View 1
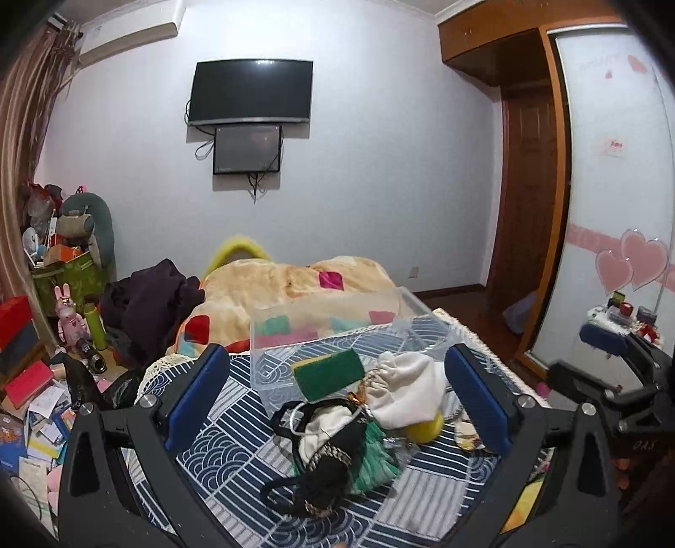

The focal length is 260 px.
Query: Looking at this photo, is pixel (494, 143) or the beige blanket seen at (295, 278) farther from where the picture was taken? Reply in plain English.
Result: Pixel (494, 143) is deeper.
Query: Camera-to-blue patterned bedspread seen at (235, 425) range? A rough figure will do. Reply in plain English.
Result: The blue patterned bedspread seen at (235, 425) sits about 261 mm away.
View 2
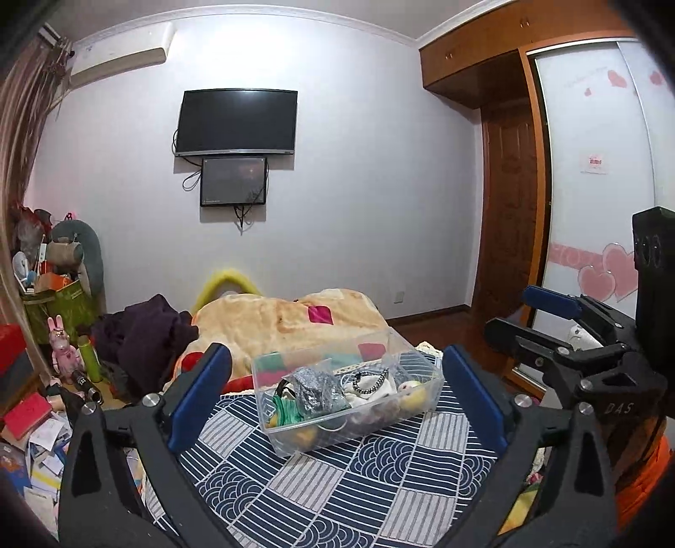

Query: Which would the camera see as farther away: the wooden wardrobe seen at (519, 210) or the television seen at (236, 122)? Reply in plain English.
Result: My answer is the wooden wardrobe.
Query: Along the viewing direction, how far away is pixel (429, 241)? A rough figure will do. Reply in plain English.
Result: 2071 mm, roughly.
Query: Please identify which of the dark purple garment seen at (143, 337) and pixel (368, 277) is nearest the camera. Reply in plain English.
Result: The dark purple garment seen at (143, 337) sits closer.
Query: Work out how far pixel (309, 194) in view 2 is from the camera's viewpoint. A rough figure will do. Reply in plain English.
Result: Roughly 1618 mm from the viewpoint.
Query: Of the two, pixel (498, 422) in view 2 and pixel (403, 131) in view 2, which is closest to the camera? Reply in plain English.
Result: Going with pixel (498, 422) in view 2.
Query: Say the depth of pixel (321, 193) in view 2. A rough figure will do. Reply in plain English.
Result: It's 1640 mm away.
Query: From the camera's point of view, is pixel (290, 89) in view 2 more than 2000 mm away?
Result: No.
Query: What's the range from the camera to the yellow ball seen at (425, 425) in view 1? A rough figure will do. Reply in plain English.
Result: About 226 mm from the camera.
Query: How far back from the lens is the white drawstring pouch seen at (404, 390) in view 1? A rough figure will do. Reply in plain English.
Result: Maybe 237 mm.
